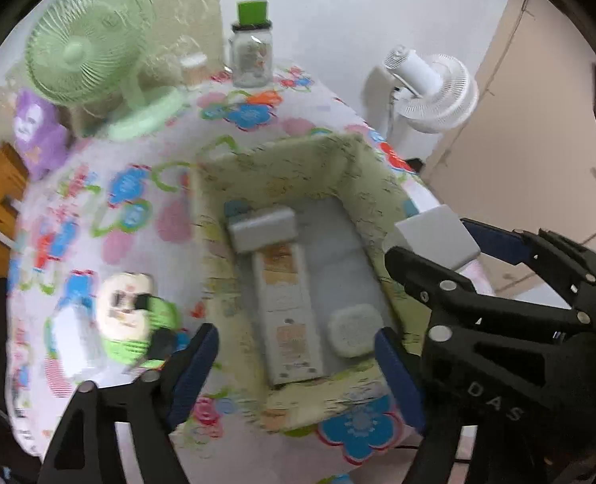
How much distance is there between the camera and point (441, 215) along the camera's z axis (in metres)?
0.125

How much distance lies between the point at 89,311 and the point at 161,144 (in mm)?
271

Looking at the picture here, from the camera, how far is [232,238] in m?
0.209

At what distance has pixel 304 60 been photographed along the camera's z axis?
537mm

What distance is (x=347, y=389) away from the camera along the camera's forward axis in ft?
0.404

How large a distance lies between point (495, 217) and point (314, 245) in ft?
4.037

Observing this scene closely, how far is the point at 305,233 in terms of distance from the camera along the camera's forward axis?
0.258 metres

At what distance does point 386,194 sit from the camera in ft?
0.620

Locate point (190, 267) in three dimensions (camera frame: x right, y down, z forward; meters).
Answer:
(-0.114, 0.026, 0.243)

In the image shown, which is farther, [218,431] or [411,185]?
[411,185]

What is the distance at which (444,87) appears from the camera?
1.632 feet

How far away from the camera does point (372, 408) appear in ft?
0.620

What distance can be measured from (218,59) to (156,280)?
0.514 meters

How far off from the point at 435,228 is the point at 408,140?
1213 mm

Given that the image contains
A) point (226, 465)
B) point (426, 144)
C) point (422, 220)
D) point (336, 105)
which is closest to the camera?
point (422, 220)

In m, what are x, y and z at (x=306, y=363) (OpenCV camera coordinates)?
(0.007, 0.098, 0.181)

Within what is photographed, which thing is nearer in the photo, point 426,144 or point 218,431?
point 218,431

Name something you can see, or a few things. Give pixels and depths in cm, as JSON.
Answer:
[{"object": "blocky grey adapter", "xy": [261, 229], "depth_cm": 21.1}, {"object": "small rounded white case", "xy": [353, 330], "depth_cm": 19.8}, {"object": "long flat white remote-like bar", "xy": [288, 322], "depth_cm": 19.5}]
